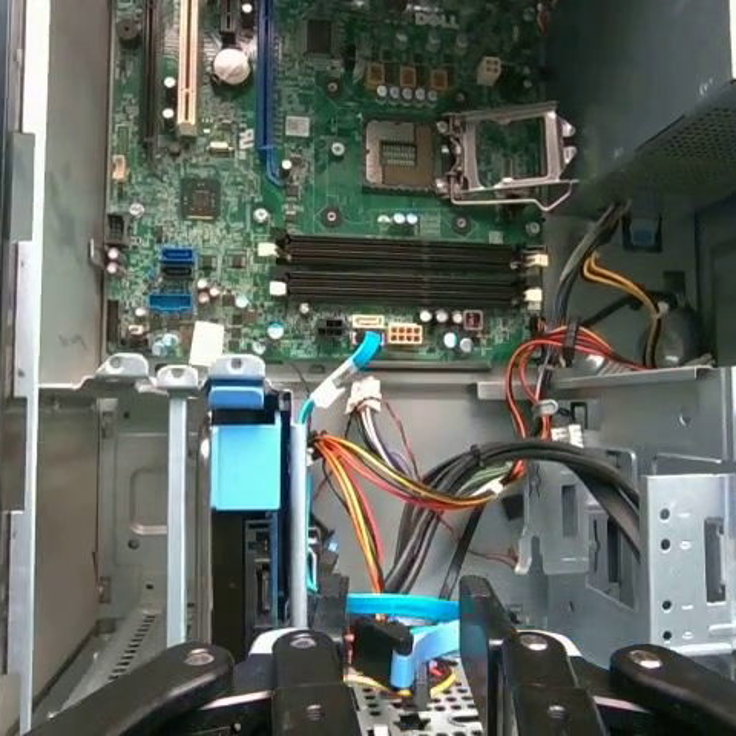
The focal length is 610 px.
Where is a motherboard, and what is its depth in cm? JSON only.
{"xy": [293, 213], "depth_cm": 33.6}
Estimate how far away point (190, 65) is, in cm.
32.4
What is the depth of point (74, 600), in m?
0.28
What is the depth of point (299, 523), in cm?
19.8
